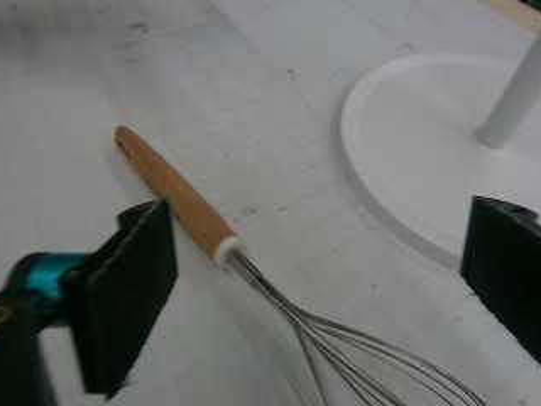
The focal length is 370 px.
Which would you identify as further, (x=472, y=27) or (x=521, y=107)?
(x=472, y=27)

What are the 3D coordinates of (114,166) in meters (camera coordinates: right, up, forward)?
(-0.102, 0.024, 0.243)

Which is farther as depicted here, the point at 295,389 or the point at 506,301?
the point at 295,389

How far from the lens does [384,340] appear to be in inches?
6.98

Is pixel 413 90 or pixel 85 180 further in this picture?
pixel 413 90

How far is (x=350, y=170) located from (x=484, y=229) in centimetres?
14.4

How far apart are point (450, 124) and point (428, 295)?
0.13 m

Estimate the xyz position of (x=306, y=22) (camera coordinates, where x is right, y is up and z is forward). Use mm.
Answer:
(36, 176, 357)

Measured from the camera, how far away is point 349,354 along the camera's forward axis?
0.17 meters

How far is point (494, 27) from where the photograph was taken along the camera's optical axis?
355mm

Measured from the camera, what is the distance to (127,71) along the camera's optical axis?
306 millimetres

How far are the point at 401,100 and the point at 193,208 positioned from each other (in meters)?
0.17

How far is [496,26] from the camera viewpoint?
1.174 feet

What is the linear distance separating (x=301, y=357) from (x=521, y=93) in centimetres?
19.4

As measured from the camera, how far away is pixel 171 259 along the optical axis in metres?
0.10

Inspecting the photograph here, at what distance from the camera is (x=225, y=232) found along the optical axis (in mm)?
185

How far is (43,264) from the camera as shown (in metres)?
0.07

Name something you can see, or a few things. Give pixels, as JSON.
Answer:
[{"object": "wire whisk", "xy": [213, 237]}]
